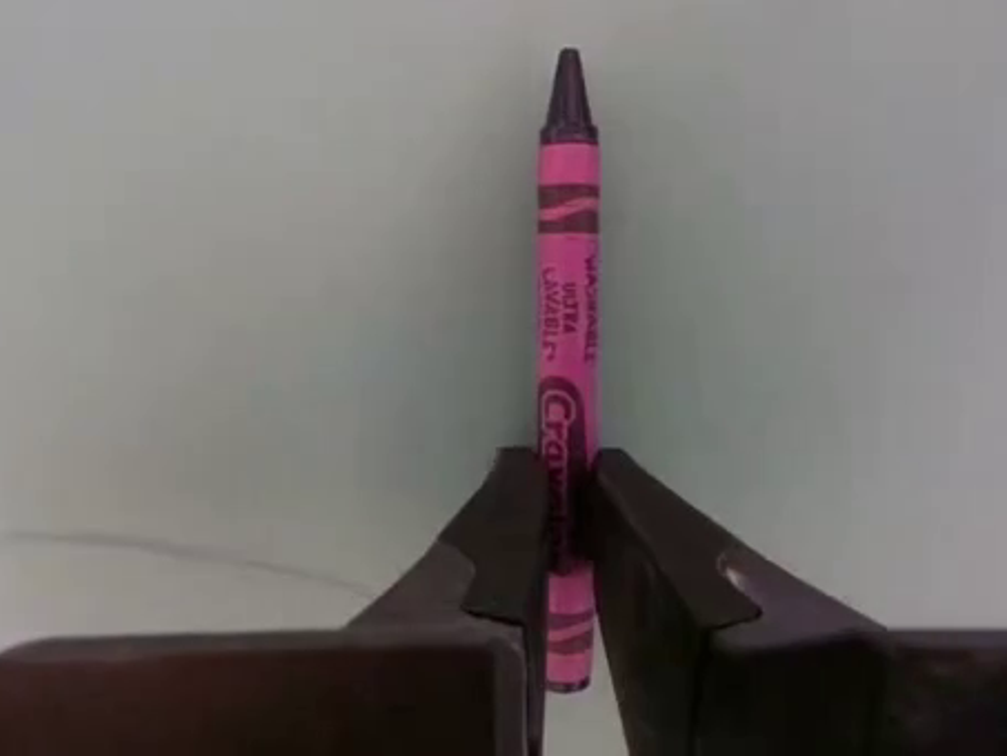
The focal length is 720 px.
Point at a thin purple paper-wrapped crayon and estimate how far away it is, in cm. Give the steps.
Position in the image: (567, 290)
Endpoints: (567, 50), (567, 690)
Span in the image = 690 − 50 = 640 px
Actual span ≈ 8.6 cm
Depth = focal length × actual span / span in the image = 720 × 8.6 / 640 = 9.7 cm
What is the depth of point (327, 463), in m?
0.107
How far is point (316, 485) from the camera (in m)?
0.107
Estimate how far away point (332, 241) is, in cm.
10.1
